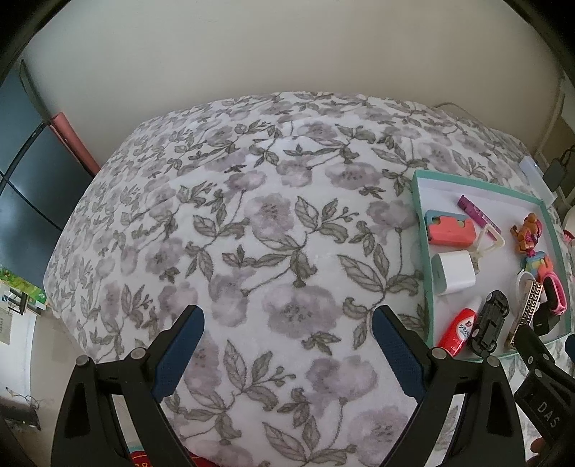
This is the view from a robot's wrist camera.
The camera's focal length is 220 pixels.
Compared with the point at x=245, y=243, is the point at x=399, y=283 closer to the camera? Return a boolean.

true

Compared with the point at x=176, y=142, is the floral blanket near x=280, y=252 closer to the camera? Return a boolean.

true

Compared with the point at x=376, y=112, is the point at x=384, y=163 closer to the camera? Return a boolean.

true

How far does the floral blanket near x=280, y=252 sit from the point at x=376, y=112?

~14.0 inches

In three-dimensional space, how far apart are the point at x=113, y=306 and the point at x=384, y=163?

~18.8 inches

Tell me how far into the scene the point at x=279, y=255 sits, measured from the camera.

~10.0 inches

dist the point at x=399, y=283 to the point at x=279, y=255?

~5.5 inches

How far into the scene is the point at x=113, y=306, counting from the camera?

~10.4 inches

